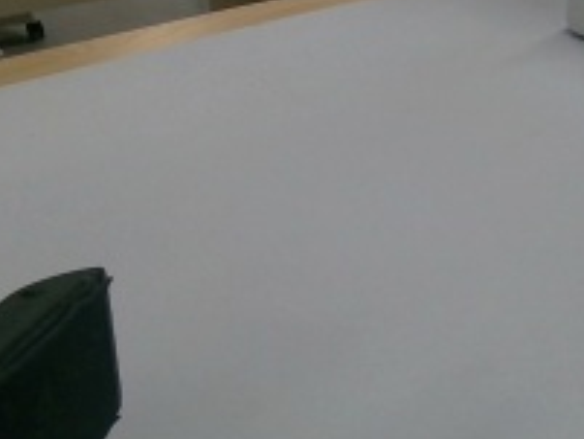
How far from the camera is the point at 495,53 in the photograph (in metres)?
0.413

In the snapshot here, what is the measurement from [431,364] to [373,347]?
2.0 cm

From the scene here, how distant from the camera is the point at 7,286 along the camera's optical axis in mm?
240

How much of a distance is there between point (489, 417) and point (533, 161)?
15.9 cm

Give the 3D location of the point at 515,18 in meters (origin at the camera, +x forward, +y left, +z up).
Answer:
(0.466, -0.168, 0.150)

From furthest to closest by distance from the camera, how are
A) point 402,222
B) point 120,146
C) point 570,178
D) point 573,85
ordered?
point 573,85 > point 120,146 > point 570,178 > point 402,222

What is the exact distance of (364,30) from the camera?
44.8 centimetres

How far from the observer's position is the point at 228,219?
27.1 cm

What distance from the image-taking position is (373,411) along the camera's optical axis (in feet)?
0.617

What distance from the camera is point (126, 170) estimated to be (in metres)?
0.305

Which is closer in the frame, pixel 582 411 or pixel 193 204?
pixel 582 411

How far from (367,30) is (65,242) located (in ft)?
0.903

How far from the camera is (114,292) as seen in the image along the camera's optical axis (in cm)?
23.7

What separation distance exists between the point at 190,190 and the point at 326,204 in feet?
0.205

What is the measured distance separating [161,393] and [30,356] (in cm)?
13.0

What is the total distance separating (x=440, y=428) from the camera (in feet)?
0.596

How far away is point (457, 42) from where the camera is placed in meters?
0.429

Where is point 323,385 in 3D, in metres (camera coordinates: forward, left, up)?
(0.197, -0.010, -0.052)

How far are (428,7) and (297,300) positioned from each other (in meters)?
0.340

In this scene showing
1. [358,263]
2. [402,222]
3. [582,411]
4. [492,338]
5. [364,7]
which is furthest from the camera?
[364,7]

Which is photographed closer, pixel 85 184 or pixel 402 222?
pixel 402 222

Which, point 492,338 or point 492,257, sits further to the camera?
point 492,257

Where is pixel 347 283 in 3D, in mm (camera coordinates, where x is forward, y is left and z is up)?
(236, -21, -24)
